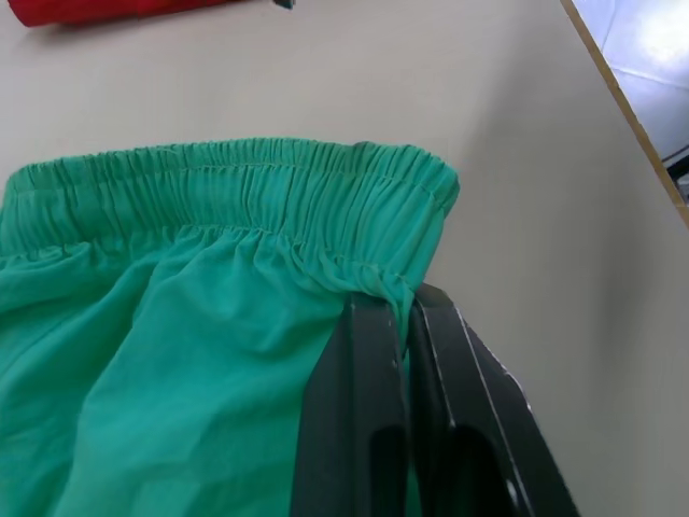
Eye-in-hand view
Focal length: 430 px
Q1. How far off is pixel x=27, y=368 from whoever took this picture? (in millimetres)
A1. About 103 mm.

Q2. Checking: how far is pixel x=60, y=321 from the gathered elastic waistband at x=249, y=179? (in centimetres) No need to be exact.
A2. About 6 cm.

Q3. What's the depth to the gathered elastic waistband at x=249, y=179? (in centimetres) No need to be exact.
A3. About 11 cm.

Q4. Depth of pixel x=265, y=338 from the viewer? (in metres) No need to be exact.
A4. About 0.10 m.

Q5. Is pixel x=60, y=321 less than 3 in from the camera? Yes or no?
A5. No.

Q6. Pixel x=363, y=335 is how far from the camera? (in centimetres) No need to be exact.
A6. About 7 cm.

